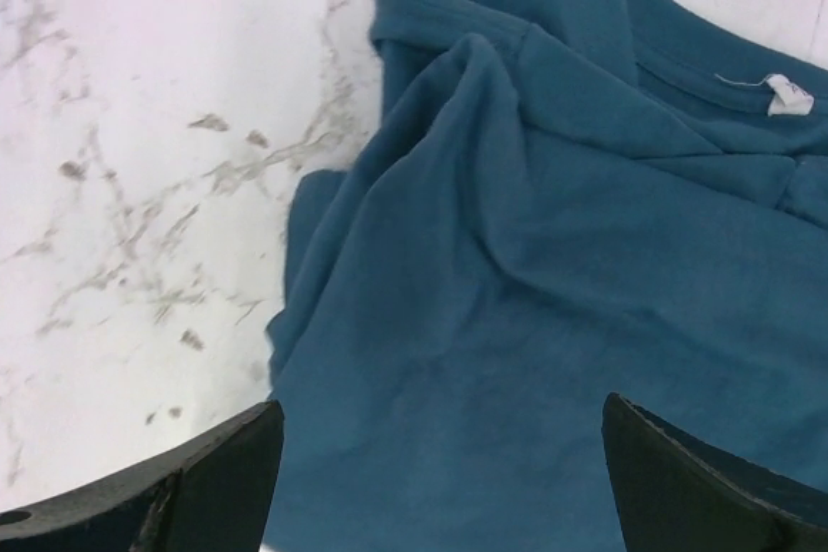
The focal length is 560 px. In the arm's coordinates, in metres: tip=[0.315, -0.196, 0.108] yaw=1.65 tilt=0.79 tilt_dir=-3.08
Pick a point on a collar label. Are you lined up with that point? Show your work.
Collar label: at (790, 97)
Going straight down, the gripper lands at: (438, 373)
Gap right in the image: about 0.133 m
Gap up in the image: about 0.105 m
Image right, in the arm's axes = (cos(yaw), sin(yaw)) = (cos(1.65), sin(1.65)) = (-0.079, 0.997)
Image up, in the arm's axes = (-sin(yaw), cos(yaw)) = (-0.997, -0.079)
Move = gap right * image right + gap up * image up = 0.133 * (-0.079, 0.997) + 0.105 * (-0.997, -0.079) = (-0.115, 0.124) m
Target = tip + move = (0.315, -0.196) + (-0.115, 0.124) = (0.200, -0.072) m
Distance to move = sqrt((-0.115)^2 + 0.124^2) = 0.169 m
Lined up (within 0.02 m)? 0.169 >= 0.02, so no
